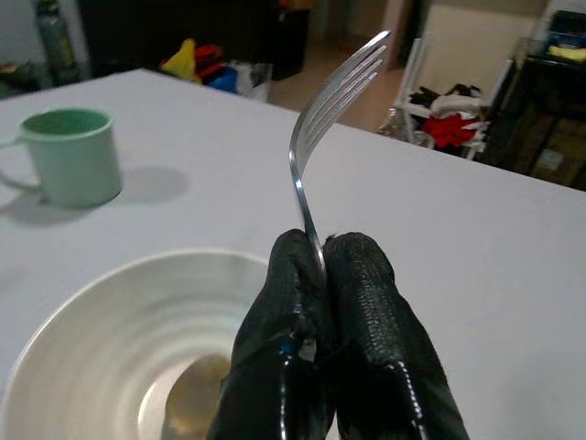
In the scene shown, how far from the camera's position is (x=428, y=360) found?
6.0cm

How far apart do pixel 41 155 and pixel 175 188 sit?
0.128m

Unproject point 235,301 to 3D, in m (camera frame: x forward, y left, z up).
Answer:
(0.246, 0.037, -0.055)

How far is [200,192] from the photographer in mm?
419

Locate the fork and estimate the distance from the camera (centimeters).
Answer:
(316, 119), 11.8 centimeters

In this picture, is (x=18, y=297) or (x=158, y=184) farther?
(x=158, y=184)

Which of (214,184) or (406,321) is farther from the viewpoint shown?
(214,184)

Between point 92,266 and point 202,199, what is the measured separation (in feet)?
0.430

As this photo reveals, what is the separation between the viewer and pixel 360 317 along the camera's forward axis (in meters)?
0.065

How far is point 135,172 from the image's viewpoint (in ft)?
1.441

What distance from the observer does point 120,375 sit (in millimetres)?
214

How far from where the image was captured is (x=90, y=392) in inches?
7.80

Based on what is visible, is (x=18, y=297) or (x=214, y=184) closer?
(x=18, y=297)

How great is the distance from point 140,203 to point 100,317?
19.5cm

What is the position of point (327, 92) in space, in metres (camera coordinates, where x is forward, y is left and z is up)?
(0.113, -0.011, 0.038)

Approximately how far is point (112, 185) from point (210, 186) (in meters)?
0.102

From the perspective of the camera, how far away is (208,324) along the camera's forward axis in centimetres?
24.2

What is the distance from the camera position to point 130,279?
8.97 inches
